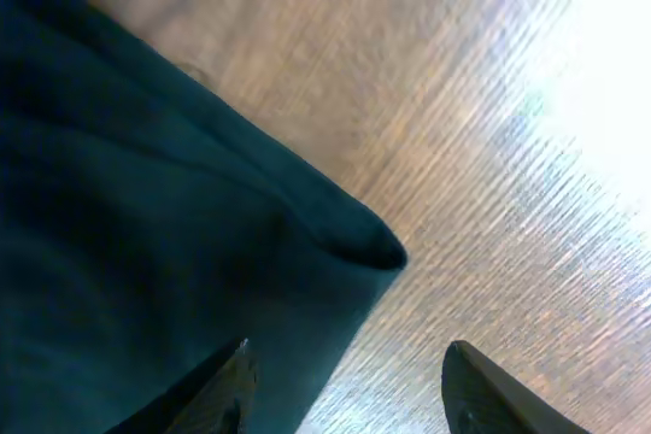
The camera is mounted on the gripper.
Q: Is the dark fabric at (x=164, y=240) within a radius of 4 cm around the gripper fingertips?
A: No
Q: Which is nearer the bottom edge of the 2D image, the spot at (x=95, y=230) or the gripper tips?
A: The gripper tips
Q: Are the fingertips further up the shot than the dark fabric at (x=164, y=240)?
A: No
